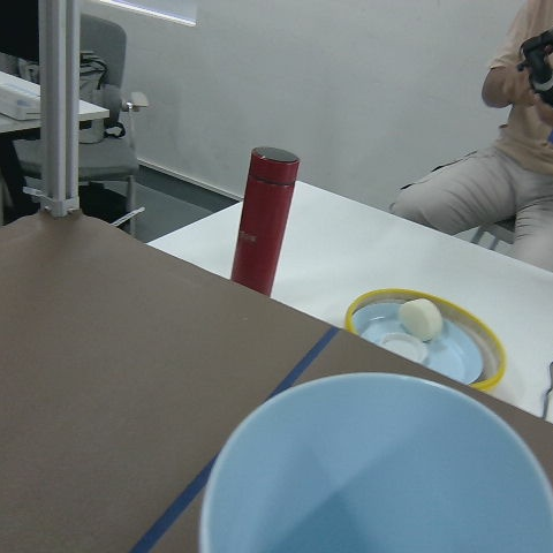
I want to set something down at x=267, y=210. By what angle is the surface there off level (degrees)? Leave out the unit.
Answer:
84
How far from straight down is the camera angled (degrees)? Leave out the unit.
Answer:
62
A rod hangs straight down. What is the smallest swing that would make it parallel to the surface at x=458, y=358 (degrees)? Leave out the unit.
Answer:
77
